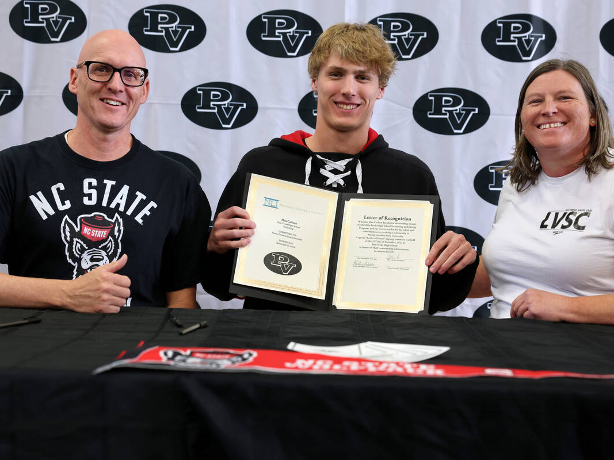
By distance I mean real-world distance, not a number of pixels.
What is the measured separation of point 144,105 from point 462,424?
262 cm

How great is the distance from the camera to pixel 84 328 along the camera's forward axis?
1259 mm

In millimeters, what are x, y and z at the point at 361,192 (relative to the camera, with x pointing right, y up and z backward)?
(211, 147, -2097)

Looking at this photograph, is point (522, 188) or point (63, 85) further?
point (63, 85)

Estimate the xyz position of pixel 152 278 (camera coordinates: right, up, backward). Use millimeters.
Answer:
(-567, -177, -1990)

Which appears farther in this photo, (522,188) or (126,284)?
(522,188)

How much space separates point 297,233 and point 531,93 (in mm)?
1055

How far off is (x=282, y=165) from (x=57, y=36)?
173 cm

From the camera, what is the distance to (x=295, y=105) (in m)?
3.03

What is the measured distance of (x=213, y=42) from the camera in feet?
9.89

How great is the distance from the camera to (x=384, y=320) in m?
1.45

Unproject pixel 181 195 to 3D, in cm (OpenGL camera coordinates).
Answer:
(-48, 13, -206)

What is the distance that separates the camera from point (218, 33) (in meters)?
3.01

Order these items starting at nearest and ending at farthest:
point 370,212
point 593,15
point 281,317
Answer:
1. point 281,317
2. point 370,212
3. point 593,15

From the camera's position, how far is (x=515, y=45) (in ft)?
9.81

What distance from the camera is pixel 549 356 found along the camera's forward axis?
3.57 feet

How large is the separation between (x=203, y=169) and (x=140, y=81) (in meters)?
0.97

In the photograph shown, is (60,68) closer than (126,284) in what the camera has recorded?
No

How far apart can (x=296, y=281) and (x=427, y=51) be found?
1.88 meters

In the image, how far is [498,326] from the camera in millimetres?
1379

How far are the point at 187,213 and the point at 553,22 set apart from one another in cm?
233

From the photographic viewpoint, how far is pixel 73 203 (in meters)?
1.90

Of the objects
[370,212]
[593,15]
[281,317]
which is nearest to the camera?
[281,317]
